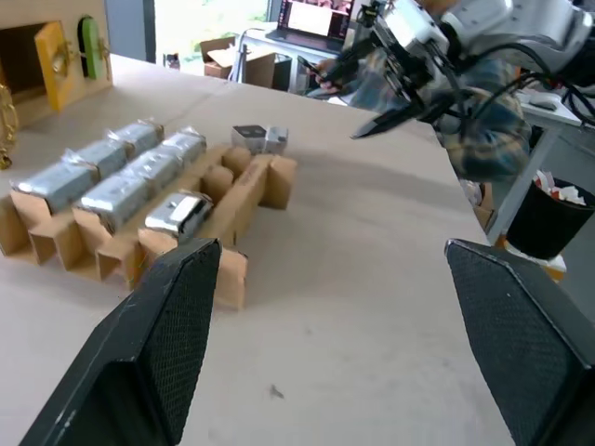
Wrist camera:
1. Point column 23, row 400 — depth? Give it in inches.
approx. 6.7 in
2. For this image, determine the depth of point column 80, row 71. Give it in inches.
approx. 18.0 in
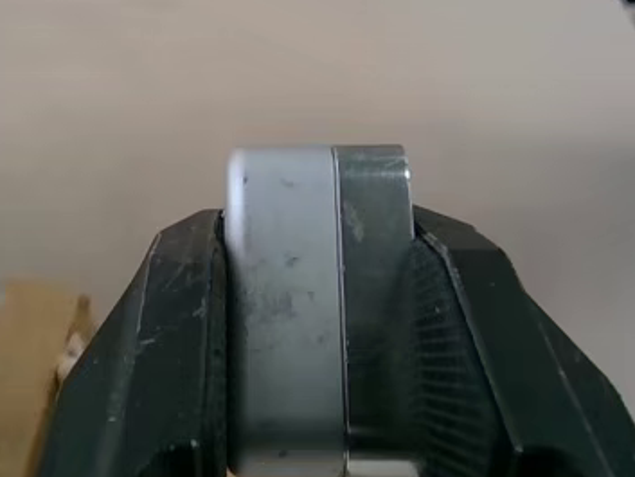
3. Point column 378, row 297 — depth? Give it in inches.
approx. 3.3 in
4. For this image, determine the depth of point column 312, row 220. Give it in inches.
approx. 3.4 in
